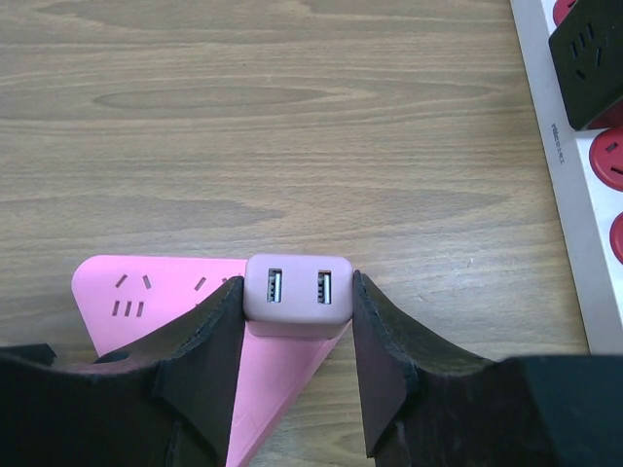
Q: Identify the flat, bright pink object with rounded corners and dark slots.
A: It looks like a pink power strip with outlet slots.
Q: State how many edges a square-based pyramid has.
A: Eight edges
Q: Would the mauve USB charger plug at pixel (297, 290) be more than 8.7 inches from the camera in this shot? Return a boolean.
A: false
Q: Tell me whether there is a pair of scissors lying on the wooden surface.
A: No, there are no scissors on the wooden surface.
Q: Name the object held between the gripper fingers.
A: A small pale pink USB charger
